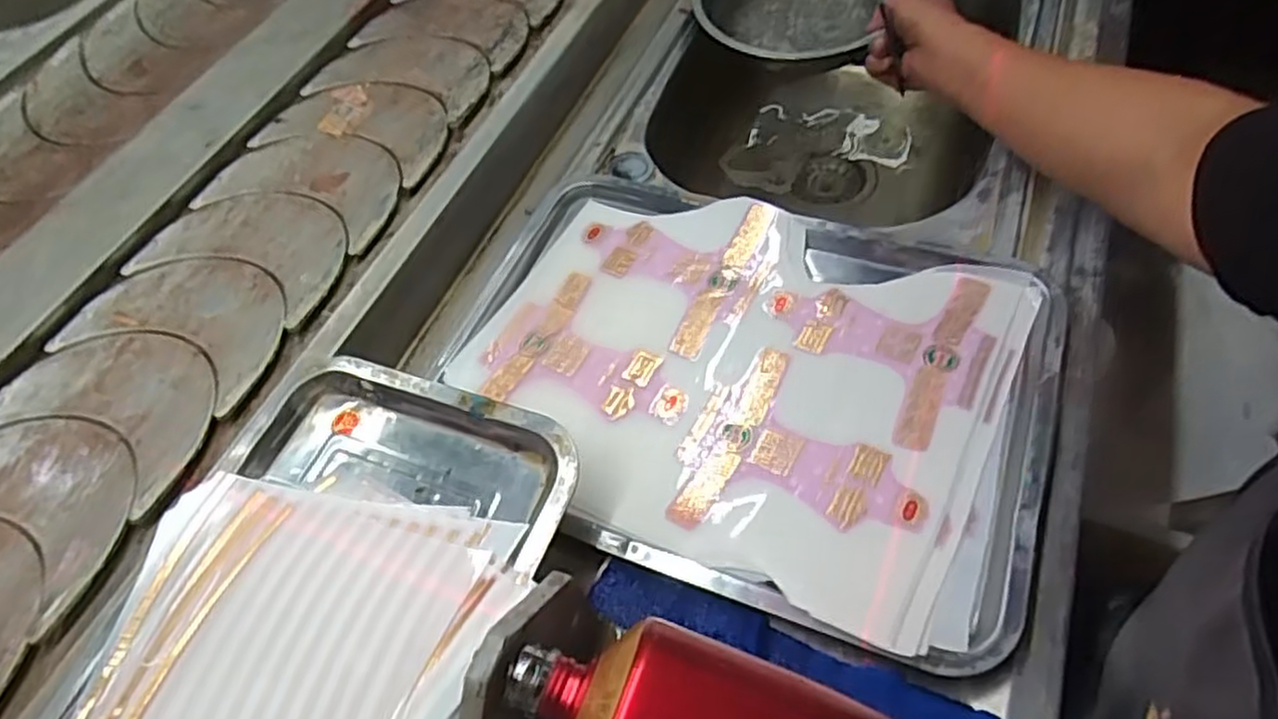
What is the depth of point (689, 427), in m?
0.469
